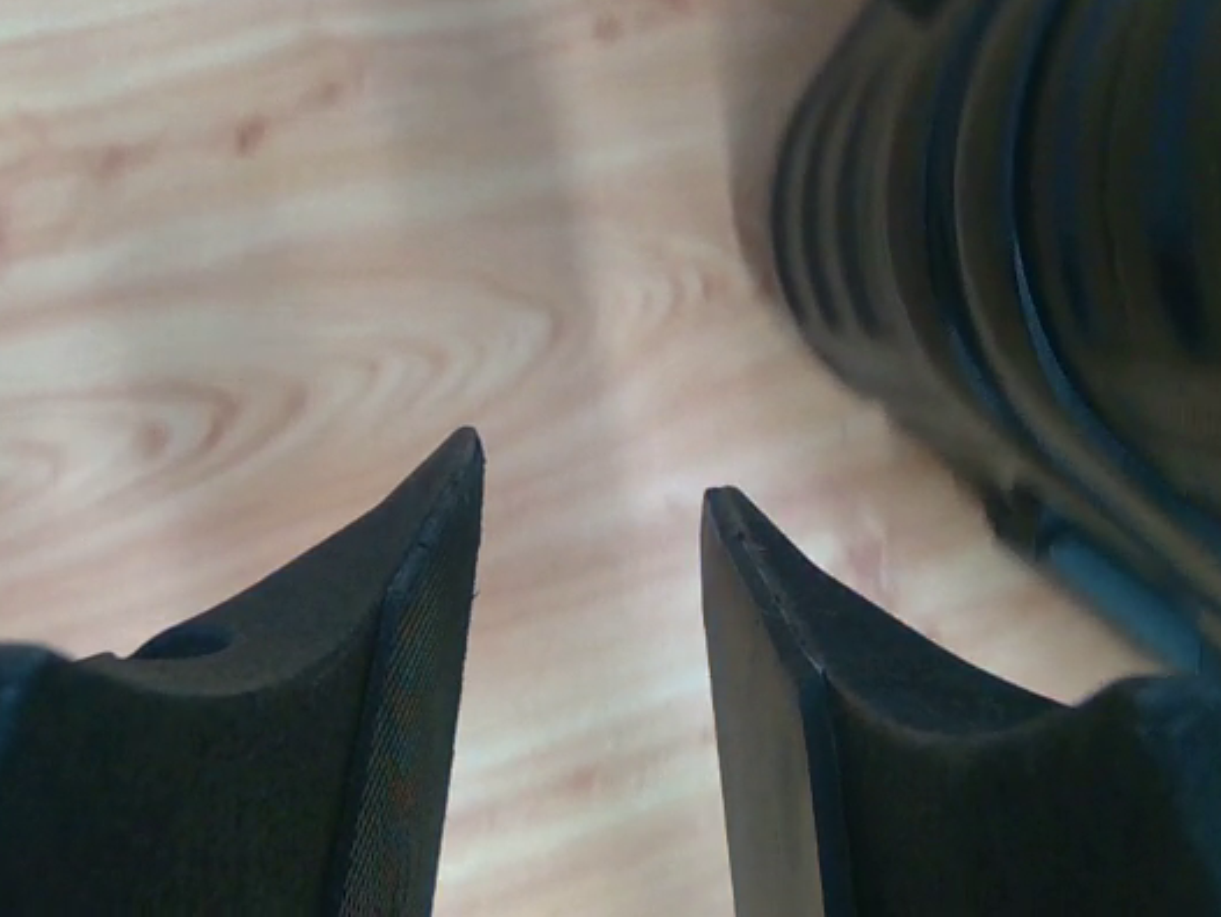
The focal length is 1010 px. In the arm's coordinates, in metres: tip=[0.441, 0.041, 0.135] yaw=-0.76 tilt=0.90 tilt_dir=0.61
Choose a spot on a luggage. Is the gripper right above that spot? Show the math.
Luggage: at (1208, 200)
Where the gripper would land: (496, 439)
Offset right in the picture ≈ 0.070 m
Offset up in the picture ≈ 0.042 m
Picture right, in the arm's axes = (cos(yaw), sin(yaw)) = (cos(-0.76), sin(-0.76)) = (0.725, -0.689)
Picture up, in the arm's axes = (-sin(yaw), cos(yaw)) = (0.689, 0.725)
Move = offset right · picture right + offset up · picture up = 0.070 · (0.725, -0.689) + 0.042 · (0.689, 0.725) = (0.080, -0.018) m
New position = tip + move = (0.441, 0.041) + (0.080, -0.018) = (0.521, 0.023) m
Distance to move = √(0.080² + (-0.018)²) = 0.082 m
Lined up (within 0.02 m)? 0.082 ≥ 0.02, so no
